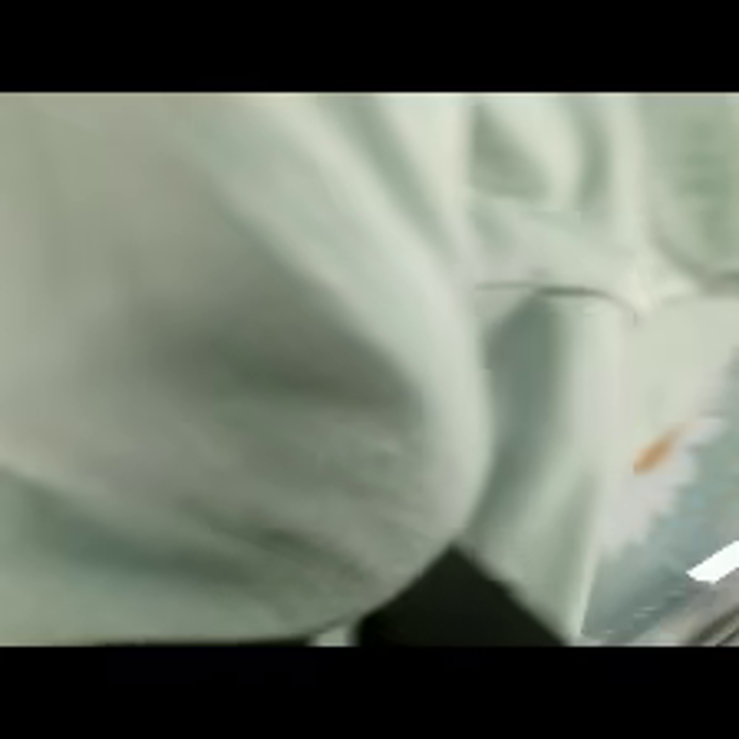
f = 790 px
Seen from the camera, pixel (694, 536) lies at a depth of 39.2 centimetres.
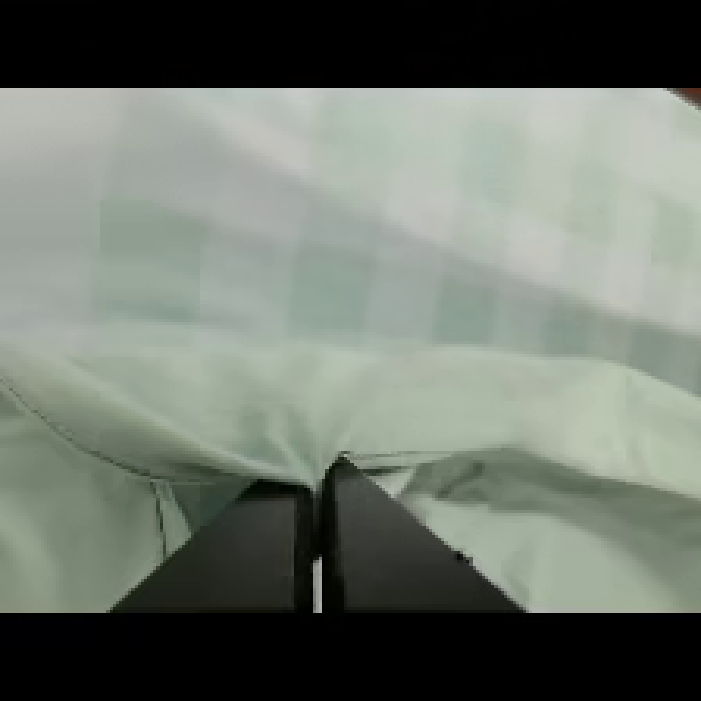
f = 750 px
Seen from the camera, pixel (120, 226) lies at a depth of 24.1 centimetres.
